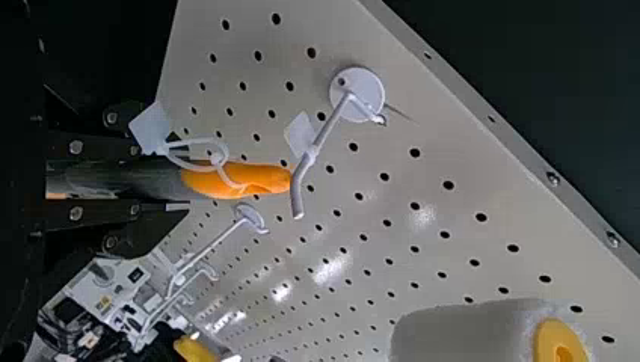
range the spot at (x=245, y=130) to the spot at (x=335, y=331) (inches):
9.9
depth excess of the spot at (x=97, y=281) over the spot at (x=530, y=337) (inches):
10.5
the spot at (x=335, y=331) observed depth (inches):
14.5
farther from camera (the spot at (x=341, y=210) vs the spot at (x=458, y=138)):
spot at (x=341, y=210)
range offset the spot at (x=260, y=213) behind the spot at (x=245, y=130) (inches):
2.0
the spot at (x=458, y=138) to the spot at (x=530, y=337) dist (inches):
4.2
